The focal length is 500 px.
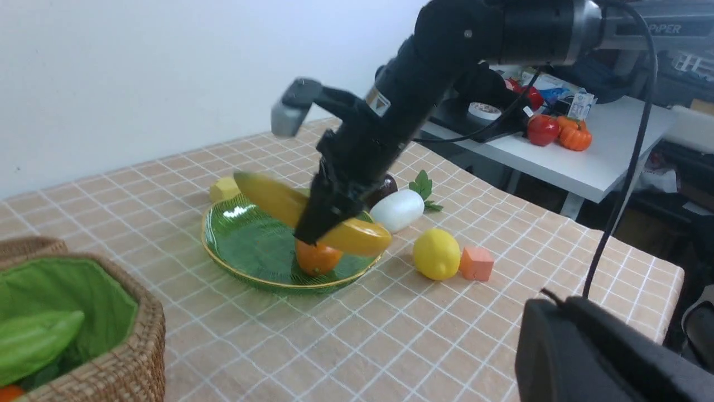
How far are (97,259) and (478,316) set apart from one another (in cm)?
45.0

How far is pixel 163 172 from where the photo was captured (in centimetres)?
84.1

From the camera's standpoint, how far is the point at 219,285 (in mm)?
619

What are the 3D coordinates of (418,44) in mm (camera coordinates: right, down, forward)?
(45, -128, 396)

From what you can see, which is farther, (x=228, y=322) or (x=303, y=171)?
(x=303, y=171)

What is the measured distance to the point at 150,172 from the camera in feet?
2.74

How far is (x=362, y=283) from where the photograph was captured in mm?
675

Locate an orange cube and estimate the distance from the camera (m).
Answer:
(477, 262), 0.718 m

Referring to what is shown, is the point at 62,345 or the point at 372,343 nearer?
the point at 62,345

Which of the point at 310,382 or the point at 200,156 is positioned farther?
the point at 200,156

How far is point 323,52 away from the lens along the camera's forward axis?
1.10 meters

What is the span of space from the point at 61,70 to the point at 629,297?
888 millimetres

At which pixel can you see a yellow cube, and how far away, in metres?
(225, 188), 0.756 metres

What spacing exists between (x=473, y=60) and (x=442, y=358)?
341 mm

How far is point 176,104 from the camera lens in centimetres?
87.4

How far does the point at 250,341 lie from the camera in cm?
54.7

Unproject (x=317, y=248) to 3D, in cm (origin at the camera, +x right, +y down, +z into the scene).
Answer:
(-5.5, 5.2, 63.3)

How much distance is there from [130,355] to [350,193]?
0.712 feet

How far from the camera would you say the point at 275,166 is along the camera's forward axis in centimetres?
94.3
